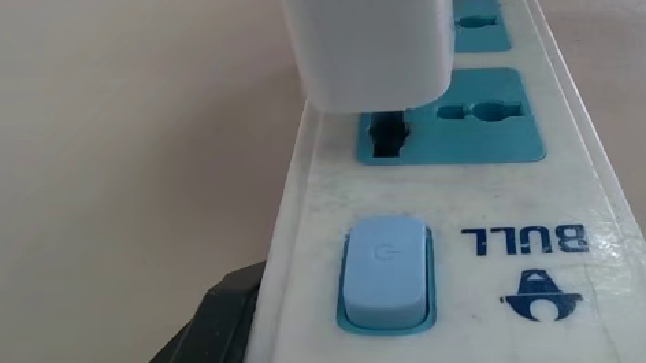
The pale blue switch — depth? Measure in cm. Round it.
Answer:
7cm from the camera.
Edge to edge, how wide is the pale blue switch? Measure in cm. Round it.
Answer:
The pale blue switch: about 1cm.
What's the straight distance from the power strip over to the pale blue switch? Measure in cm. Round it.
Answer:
Estimated: 2cm.
